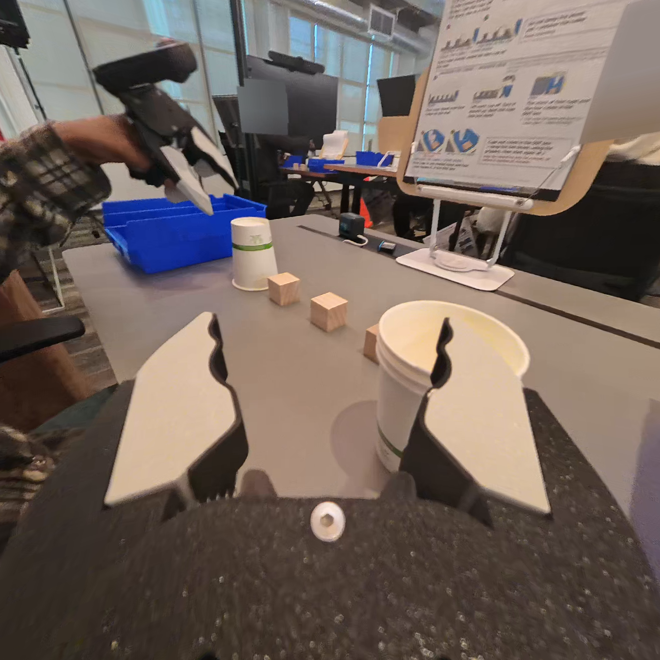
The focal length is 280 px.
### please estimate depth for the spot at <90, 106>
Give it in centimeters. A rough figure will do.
Close to 356 centimeters.

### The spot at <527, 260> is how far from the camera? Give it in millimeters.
1222 millimeters or so.

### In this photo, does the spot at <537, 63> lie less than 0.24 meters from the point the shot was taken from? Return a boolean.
false

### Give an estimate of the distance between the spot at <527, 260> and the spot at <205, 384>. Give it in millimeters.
Approximately 1493 millimeters.

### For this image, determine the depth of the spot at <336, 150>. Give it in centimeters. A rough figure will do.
Approximately 296 centimeters.

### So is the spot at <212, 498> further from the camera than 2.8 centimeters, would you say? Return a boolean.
true

